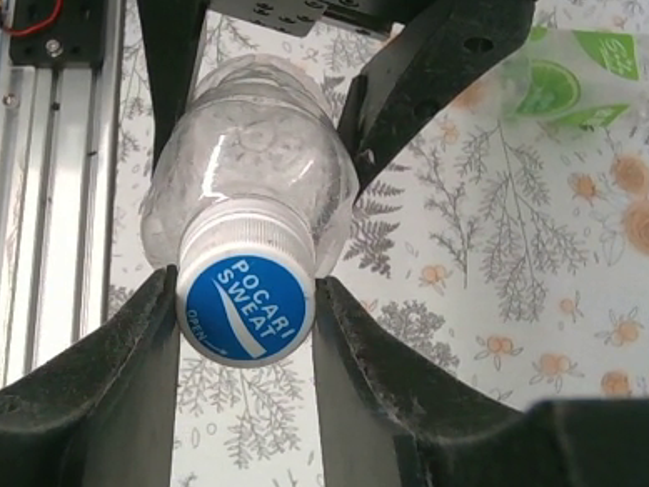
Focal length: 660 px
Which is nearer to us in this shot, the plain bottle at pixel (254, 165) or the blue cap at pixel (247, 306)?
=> The blue cap.
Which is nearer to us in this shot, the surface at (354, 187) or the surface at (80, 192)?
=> The surface at (354, 187).
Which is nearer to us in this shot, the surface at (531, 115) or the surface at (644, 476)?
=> The surface at (644, 476).
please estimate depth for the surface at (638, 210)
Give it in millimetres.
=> About 490 mm.
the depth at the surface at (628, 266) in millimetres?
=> About 476 mm.
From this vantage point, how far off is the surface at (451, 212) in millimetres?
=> About 473 mm.
